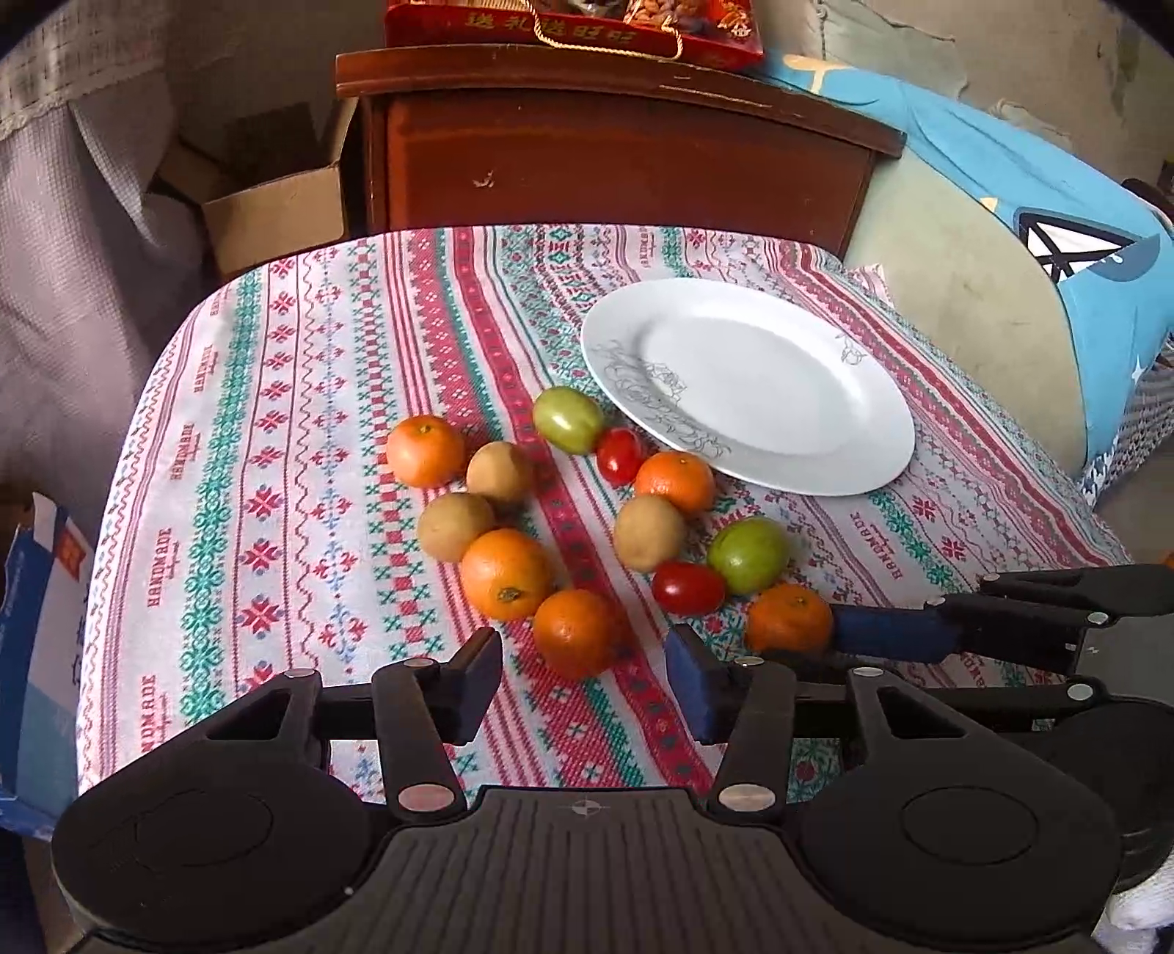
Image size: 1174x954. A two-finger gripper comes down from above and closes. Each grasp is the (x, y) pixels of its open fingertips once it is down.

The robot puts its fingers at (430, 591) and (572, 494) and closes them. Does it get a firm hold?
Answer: No

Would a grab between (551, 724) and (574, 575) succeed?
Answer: Yes

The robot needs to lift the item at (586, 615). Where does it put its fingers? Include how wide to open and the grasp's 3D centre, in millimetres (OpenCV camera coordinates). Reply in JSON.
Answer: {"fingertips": [[500, 630], [644, 662]], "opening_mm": 50, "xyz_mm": [-6, 46, 179]}

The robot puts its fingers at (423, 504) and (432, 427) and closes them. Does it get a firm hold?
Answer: Yes

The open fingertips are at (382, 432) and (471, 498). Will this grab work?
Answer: No

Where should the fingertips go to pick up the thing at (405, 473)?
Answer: [[385, 514], [464, 421]]

